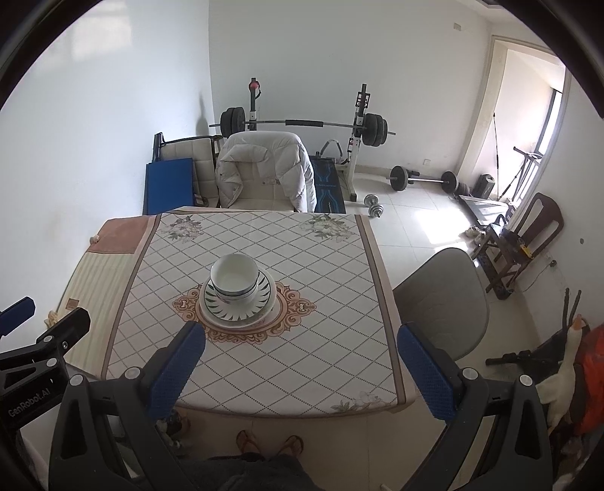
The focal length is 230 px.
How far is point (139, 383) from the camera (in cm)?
6.5
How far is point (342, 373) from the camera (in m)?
0.502
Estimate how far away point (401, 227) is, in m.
1.963
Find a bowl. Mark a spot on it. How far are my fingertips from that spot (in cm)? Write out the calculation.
Where the fingertips would meet: pixel (301, 320), depth: about 12.9 cm
Bowl: pixel (233, 275), depth: about 54.0 cm
Forward = object depth - fingertip depth = 54.0 - 12.9 = 41.1 cm
Right of the fingertips: about -15.9 cm
Down from the fingertips: about 0.8 cm
Straight-line distance = sqrt(forward^2 + right^2 + down^2) = sqrt(41.1^2 + (-15.9)^2 + 0.8^2) = 44.1 cm
